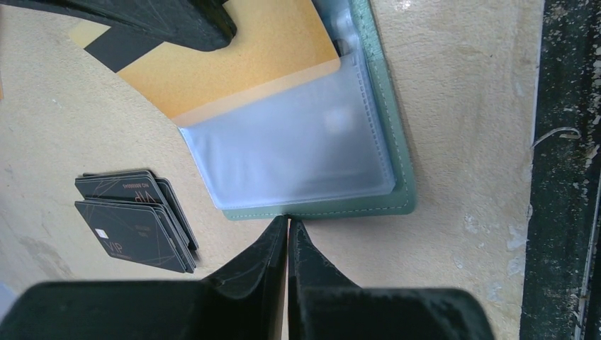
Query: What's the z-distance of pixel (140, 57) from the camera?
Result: 11 centimeters
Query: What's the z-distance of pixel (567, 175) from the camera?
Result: 10 centimeters
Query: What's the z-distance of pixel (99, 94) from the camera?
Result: 16 centimeters
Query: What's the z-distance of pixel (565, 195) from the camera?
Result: 11 centimeters
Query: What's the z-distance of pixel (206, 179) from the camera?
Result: 15 centimeters
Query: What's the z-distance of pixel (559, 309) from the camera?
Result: 13 centimeters
